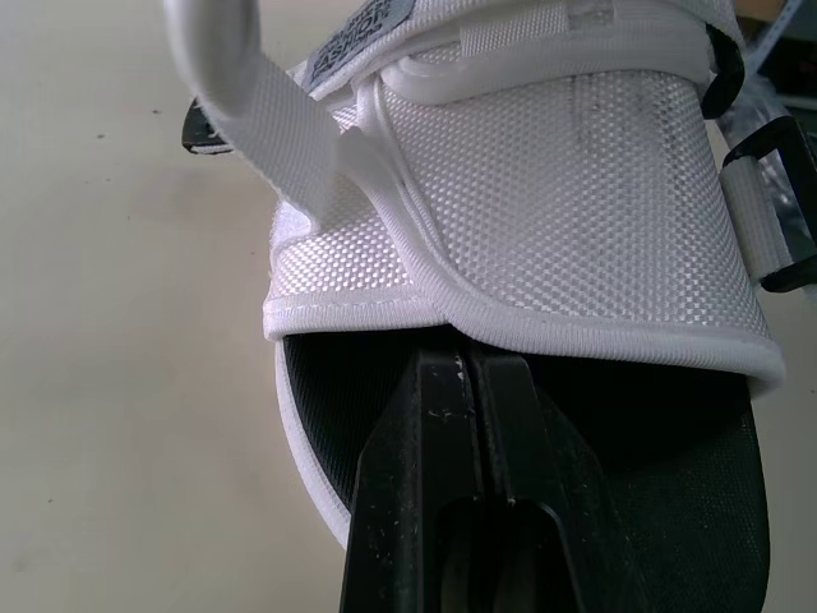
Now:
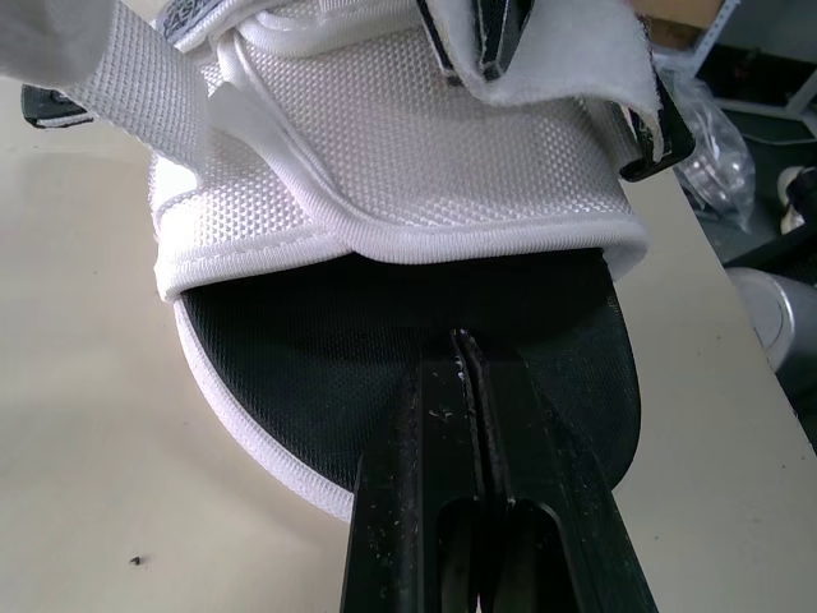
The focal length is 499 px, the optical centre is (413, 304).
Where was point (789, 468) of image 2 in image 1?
out of view
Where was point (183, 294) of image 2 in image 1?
moved
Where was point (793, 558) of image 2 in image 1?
out of view
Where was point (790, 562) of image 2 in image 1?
out of view
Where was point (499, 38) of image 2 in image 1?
moved
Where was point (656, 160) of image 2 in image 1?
moved
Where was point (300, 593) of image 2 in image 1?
out of view
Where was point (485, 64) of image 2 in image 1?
moved
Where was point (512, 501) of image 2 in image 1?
on the gripper
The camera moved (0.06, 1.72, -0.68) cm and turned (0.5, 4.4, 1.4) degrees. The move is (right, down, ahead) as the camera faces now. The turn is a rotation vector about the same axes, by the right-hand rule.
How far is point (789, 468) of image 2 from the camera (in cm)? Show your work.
In image 1: out of view, so can't triangulate
Depth by eye ≈ 12.6 cm
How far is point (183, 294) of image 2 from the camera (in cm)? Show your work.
In image 1: it moved, so can't triangulate
Depth by eye ≈ 9.9 cm
